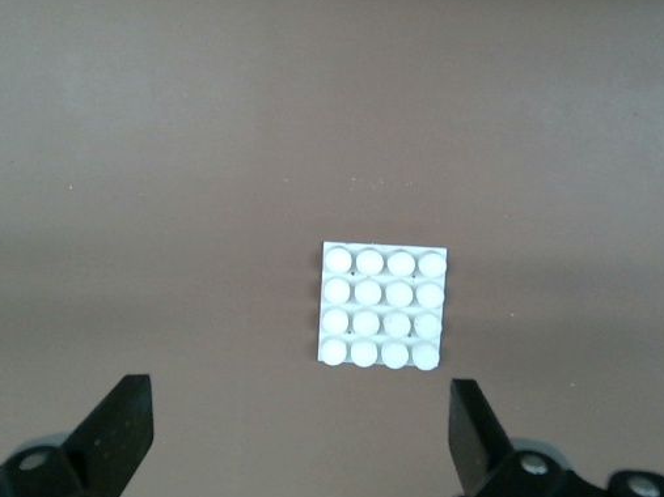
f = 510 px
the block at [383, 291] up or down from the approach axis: down
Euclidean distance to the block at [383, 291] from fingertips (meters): 0.365
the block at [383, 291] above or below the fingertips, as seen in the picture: above
